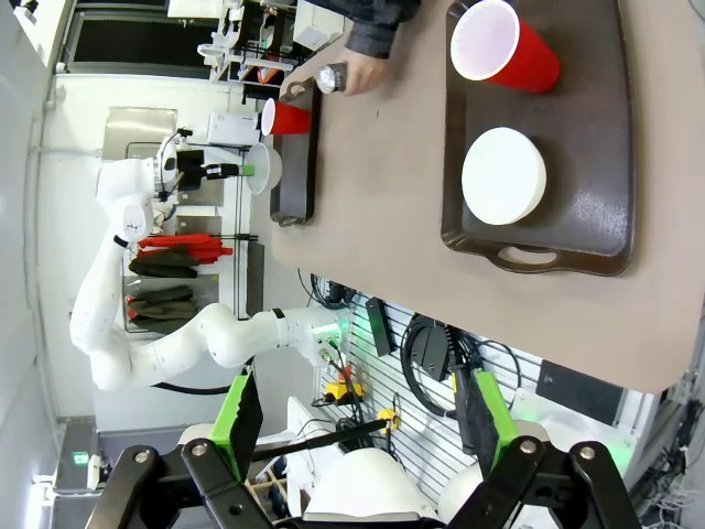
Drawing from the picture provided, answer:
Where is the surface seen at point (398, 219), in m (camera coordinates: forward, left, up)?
(0.695, -0.071, 0.094)

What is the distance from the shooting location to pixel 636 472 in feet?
1.697

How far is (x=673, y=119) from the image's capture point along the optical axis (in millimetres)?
286

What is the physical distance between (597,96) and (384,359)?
0.786 meters

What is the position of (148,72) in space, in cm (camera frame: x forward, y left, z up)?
(343.1, 220.2, 211.1)

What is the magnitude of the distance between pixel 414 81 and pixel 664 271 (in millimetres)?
500

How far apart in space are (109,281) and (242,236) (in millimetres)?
3383

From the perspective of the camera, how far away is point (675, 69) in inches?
10.62

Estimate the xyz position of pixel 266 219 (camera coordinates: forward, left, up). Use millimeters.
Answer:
(3809, 895, 520)

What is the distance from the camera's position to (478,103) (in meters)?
0.512

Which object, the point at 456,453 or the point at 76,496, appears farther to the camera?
the point at 76,496

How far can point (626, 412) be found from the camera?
0.465m

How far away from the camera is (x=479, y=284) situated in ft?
1.774

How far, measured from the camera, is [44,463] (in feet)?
8.998

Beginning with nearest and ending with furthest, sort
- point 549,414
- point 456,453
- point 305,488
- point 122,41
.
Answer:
point 549,414
point 456,453
point 305,488
point 122,41

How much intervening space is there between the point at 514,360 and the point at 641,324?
32.9cm

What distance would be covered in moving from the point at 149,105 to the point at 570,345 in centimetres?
432.0

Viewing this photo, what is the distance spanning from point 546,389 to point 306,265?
0.669 meters

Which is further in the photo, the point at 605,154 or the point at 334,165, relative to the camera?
the point at 334,165

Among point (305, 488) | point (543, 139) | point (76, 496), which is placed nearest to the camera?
point (543, 139)

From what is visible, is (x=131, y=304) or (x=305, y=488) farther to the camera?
(x=131, y=304)

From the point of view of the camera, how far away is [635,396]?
45.9 cm

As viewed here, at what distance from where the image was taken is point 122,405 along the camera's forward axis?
12.360ft
